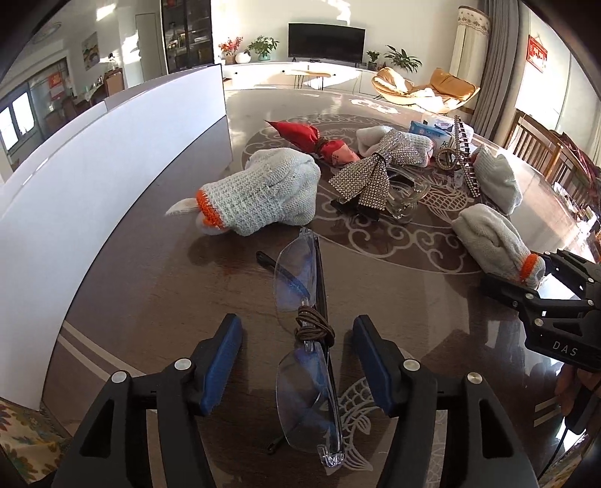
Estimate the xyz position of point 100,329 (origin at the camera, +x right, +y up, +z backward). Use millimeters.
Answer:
(-136, -48, -114)

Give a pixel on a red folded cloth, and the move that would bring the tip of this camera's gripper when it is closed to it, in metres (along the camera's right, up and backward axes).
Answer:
[311, 139], offset (0.018, 0.161, -0.087)

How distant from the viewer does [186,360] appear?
0.074 m

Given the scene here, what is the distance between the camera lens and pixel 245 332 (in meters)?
0.122

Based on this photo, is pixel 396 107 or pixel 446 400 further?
pixel 396 107

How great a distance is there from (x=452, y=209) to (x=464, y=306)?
11.5 centimetres

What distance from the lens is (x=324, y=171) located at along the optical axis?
21.6 cm

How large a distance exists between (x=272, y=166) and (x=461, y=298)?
0.527 feet

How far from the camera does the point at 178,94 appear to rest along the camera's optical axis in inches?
7.73

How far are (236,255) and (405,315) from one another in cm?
11.7

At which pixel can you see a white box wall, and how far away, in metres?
(112, 168), 0.145 metres

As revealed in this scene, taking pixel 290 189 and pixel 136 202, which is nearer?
pixel 290 189

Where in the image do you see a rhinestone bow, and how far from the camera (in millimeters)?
(371, 168), 147 millimeters

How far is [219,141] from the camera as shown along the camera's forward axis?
0.262 m

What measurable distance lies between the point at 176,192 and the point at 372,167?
0.579ft

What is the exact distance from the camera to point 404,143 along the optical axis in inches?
5.97

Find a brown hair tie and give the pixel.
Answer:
[314, 326]

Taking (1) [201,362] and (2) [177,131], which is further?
(2) [177,131]

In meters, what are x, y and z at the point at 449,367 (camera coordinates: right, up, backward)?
(0.095, -0.065, -0.107)

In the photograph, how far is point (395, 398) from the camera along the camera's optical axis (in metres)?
0.061

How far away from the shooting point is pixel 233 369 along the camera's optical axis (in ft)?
0.360
